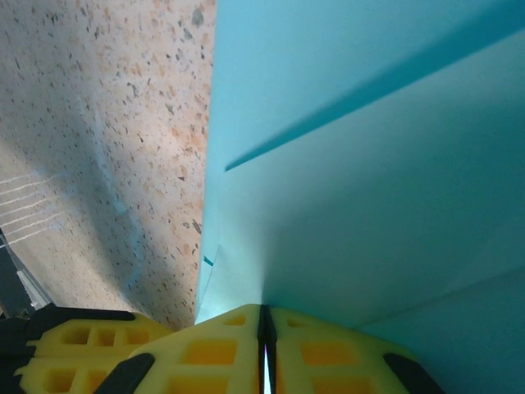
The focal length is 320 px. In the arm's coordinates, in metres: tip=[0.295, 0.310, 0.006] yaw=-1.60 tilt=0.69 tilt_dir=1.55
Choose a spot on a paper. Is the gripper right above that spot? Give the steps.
Paper: at (369, 189)
Going straight down, the gripper lands at: (270, 318)
Error right in the image ~ 0.024 m
Error up in the image ~ 0.049 m
Image right, in the arm's axes = (cos(yaw), sin(yaw)) = (cos(-1.60), sin(-1.60)) = (-0.029, -1.000)
Image up, in the arm's axes = (-sin(yaw), cos(yaw)) = (1.000, -0.029)
Move = error right * image right + error up * image up = 0.024 * (-0.029, -1.000) + 0.049 * (1.000, -0.029) = (0.048, -0.025) m
New position = tip + move = (0.295, 0.310) + (0.048, -0.025) = (0.343, 0.285) m
Length of the move = sqrt(0.048**2 + (-0.025)**2) = 0.054 m
Lined up (within 0.02 m)? 0.054 >= 0.02, so no
